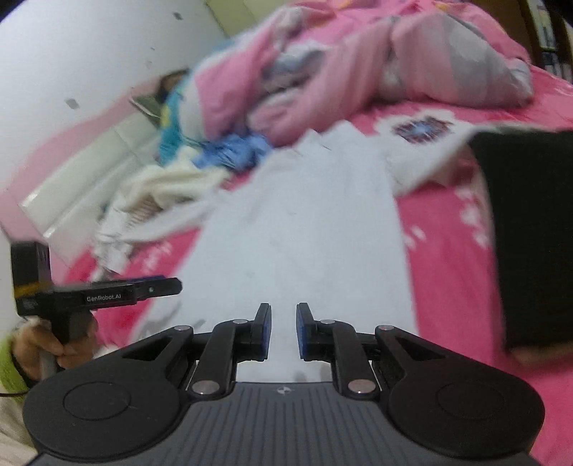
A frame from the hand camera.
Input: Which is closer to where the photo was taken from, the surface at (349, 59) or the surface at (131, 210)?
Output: the surface at (349, 59)
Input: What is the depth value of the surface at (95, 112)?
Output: 99.5 cm
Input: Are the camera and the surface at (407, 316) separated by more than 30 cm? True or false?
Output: false
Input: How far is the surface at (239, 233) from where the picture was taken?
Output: 43.6 cm
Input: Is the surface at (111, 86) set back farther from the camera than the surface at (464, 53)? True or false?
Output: true
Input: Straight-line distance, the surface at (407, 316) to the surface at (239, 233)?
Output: 30.6 cm
